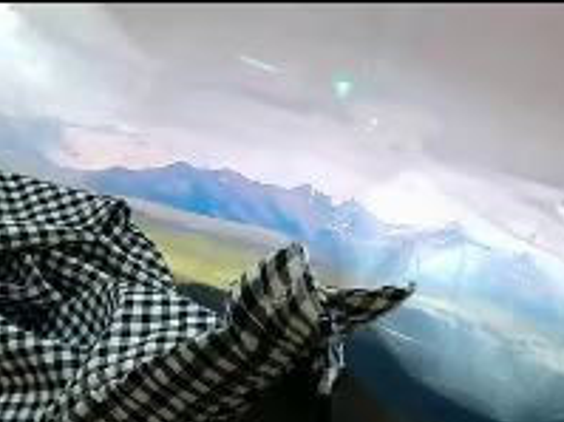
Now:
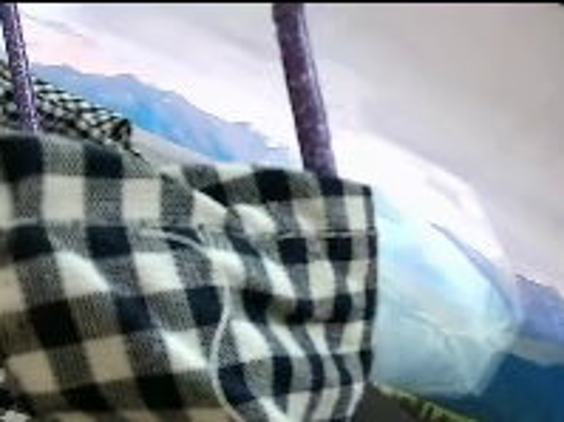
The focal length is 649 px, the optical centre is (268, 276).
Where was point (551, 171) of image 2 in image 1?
out of view
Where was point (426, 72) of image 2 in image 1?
[489, 86]
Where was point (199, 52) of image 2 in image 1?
[246, 123]
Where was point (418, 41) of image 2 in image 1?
[473, 56]
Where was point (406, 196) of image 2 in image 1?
[494, 223]
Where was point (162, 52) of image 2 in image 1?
[210, 132]
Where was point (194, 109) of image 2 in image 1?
[250, 181]
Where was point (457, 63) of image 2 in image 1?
[523, 69]
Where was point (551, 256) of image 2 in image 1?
out of view
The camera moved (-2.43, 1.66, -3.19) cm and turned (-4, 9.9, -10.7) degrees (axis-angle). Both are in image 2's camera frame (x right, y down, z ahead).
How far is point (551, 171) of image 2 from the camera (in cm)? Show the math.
Match in image 1: out of view, so can't triangulate
Depth by eye ≈ 61.9 cm
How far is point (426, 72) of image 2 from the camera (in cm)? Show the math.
Match in image 1: (489, 86)
Lens distortion: small
With the camera's turn undone = (489, 86) rotated by (4, -9.9, 10.7) degrees = (408, 79)
Parallax in x = 408 − 426 = -18 px
Pixels from centre = 408 − 268 = 140 px
Depth = (focal length × move right − pixels from centre × move ahead) / parallax = (649 × (-2.43) − 140 × (-3.19)) / (-18) = (-1577.07 − (-446.6)) / (-18) = -1130.47 / (-18) = 62.8 cm
